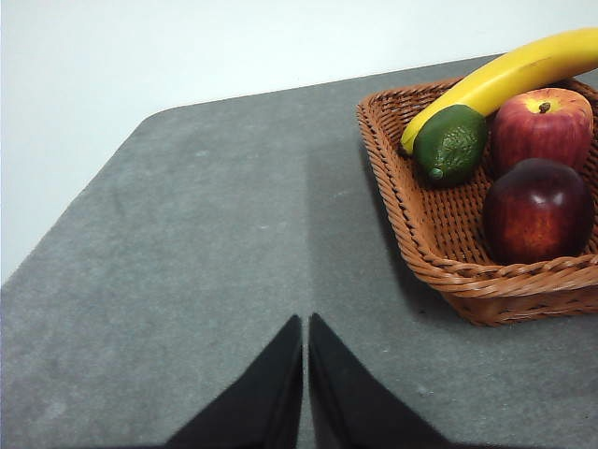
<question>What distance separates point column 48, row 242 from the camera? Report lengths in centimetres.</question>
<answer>40.9 centimetres.</answer>
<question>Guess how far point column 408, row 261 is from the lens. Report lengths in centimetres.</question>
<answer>22.2 centimetres.</answer>
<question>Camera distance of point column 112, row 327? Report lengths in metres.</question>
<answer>0.301 metres.</answer>
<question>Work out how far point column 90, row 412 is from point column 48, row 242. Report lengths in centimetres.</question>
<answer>22.3 centimetres.</answer>
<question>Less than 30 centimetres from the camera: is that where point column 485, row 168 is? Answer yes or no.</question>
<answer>No.</answer>
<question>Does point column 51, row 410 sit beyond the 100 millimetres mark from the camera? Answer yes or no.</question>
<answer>Yes.</answer>
